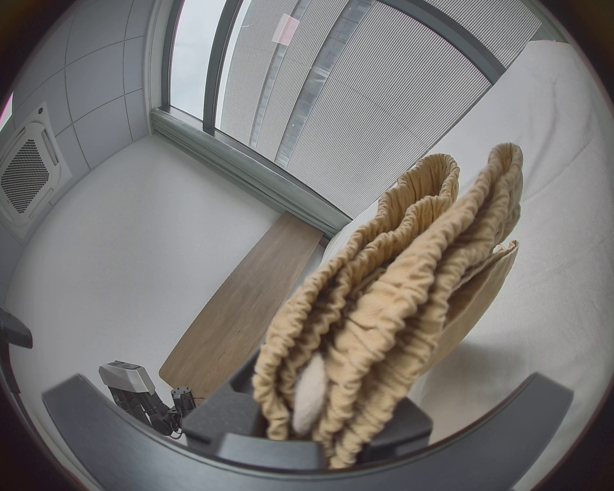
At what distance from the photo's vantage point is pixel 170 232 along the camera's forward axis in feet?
3.30

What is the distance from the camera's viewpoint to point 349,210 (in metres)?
1.29

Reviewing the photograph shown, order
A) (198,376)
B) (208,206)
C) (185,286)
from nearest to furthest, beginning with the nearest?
(198,376)
(185,286)
(208,206)

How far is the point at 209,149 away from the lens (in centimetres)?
121.7

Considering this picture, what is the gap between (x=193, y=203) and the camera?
1.18 metres

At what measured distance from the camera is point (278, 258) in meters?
1.20

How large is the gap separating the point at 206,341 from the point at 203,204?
40.49 inches

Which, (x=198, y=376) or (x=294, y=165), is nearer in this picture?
(x=198, y=376)

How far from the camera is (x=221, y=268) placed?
106.2cm

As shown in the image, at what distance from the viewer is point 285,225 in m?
1.36

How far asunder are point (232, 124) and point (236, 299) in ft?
4.74

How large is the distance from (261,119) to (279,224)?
2.820 feet

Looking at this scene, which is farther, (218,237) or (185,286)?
(218,237)

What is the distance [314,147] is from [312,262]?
87.0 centimetres

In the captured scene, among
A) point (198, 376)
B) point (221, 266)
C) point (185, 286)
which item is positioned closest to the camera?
point (198, 376)

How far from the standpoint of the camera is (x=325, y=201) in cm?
127.8

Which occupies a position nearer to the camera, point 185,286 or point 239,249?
point 185,286

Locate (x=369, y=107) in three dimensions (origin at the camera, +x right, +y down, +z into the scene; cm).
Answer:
(35.7, -79.0, 73.6)

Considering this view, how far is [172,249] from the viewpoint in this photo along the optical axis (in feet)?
3.17

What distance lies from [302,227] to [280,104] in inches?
37.93

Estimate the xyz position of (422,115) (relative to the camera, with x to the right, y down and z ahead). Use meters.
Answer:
(0.620, -0.699, 0.622)

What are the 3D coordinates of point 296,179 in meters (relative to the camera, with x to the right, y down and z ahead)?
(-0.085, -0.552, 1.318)

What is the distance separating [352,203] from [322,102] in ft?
2.44
